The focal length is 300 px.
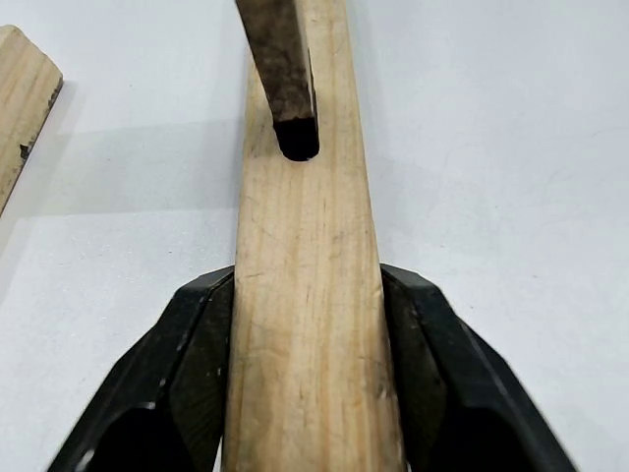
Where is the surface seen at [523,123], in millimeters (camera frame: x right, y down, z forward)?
(86, -53, 121)

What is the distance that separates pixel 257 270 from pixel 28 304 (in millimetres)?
98

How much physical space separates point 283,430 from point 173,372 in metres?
0.030

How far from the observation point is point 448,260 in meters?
0.104

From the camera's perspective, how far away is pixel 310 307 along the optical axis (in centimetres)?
8.0

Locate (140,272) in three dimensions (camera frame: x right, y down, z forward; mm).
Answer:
(-65, 7, 115)

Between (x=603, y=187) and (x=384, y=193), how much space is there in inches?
3.10

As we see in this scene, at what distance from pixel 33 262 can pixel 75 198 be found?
0.031 metres

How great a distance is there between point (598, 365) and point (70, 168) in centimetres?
21.6

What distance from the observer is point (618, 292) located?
95 mm

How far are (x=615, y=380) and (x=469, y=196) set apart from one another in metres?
0.070

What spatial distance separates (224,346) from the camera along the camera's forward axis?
2.96 inches

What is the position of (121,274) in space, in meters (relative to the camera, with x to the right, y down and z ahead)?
(-0.073, 0.007, 0.116)

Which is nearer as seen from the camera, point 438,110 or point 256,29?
point 256,29

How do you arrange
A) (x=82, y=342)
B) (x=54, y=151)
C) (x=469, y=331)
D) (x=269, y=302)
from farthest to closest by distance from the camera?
1. (x=54, y=151)
2. (x=82, y=342)
3. (x=269, y=302)
4. (x=469, y=331)

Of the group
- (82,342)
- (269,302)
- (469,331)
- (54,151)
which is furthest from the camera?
(54,151)

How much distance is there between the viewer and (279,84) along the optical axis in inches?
3.08

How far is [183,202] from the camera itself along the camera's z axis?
12.5cm

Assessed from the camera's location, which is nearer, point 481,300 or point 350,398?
point 350,398

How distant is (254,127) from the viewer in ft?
0.348

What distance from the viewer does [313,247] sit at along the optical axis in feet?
0.284

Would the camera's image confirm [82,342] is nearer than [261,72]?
No

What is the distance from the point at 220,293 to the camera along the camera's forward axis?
0.247ft
